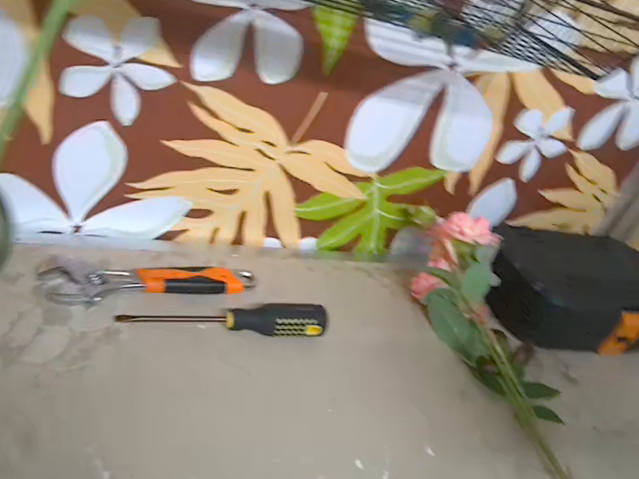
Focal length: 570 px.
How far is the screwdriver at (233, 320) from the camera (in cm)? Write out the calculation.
True span ≈ 18.5 cm
Opposite edges: (116, 320), (326, 320)
Span in pixels = 326 - 116 = 210 px
Depth = focal length × true span / span in pixels = 570 × 18.5 / 210 = 50.2 cm
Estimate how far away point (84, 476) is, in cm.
36.8
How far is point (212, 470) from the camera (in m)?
0.397
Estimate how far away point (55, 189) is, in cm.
55.0
